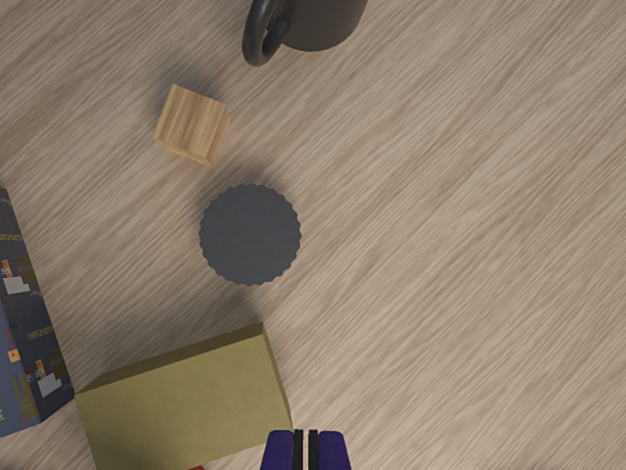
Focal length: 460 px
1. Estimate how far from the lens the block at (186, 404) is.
About 9 inches.
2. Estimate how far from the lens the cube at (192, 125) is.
About 10 inches.
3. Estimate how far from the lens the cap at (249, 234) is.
About 10 inches.
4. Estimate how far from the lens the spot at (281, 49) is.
About 11 inches.
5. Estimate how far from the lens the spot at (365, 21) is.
About 11 inches.
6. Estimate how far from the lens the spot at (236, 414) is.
About 9 inches.
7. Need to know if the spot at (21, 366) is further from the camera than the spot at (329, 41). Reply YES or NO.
NO
